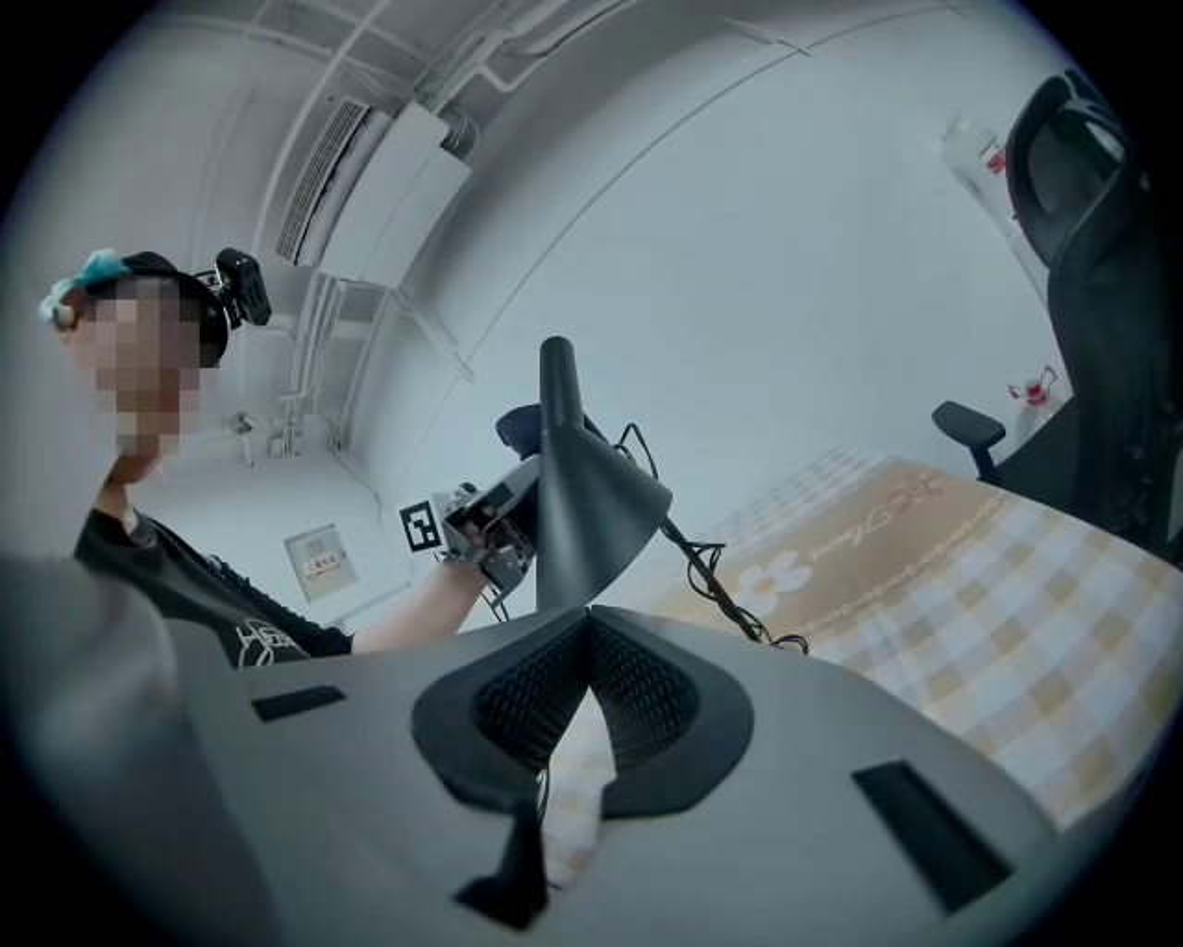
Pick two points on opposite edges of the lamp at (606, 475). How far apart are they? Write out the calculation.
True size ≈ 9.1 cm
Edges: (539, 474), (652, 476)
Apparent size = √((652 − 539)² + (476 − 474)²) = 113 px
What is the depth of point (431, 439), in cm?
169.8
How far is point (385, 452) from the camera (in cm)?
200.7
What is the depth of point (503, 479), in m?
0.282
